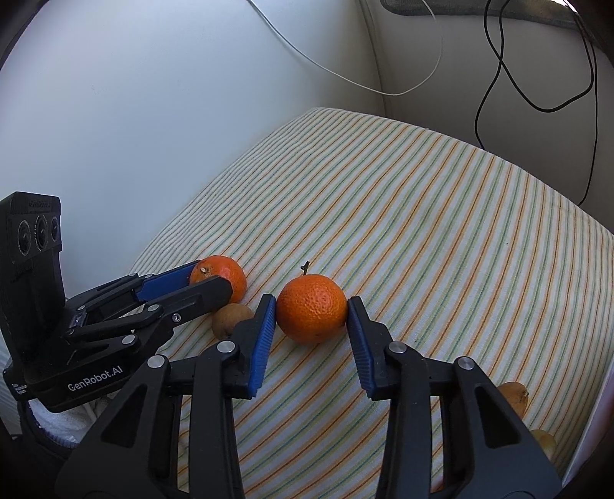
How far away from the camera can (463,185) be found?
5.63 inches

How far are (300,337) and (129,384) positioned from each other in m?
0.08

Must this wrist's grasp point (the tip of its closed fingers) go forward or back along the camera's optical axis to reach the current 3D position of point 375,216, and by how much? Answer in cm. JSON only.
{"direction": "forward", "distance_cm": 2.5}

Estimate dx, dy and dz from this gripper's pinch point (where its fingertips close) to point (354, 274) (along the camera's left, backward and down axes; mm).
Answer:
(-25, -7, -18)

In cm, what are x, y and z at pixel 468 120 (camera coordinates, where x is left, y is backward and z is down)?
(-26.2, -28.2, -19.9)

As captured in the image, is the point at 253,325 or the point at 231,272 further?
the point at 231,272

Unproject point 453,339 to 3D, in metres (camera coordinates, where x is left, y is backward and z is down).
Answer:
(-0.073, -0.096, 0.050)

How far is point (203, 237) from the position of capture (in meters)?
0.20

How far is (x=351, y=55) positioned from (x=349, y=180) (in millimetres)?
276

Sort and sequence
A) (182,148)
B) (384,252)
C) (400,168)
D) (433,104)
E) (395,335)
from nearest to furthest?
(395,335), (384,252), (400,168), (182,148), (433,104)

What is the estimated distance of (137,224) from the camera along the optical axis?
209 mm

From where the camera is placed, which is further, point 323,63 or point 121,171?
point 323,63

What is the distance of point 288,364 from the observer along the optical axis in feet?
0.38

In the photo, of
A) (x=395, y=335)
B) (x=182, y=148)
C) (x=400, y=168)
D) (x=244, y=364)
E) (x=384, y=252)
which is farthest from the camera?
(x=182, y=148)

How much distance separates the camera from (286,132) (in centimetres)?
26.1

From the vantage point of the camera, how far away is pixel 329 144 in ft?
0.72

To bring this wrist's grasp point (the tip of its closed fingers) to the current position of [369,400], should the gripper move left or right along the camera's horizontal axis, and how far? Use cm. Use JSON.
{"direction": "right", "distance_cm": 2.9}

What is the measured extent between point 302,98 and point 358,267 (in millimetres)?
257

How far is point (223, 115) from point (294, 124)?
0.09 meters

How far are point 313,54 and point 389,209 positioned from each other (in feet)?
0.85

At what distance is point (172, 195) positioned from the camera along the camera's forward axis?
22.8 centimetres

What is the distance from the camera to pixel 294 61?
0.785ft

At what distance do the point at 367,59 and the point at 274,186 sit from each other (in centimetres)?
31.8

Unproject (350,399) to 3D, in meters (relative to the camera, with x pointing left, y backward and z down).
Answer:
(-0.021, -0.097, 0.078)

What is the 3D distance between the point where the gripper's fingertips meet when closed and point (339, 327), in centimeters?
2.7

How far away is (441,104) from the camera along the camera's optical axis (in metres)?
0.30

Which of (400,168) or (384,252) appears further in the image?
(400,168)
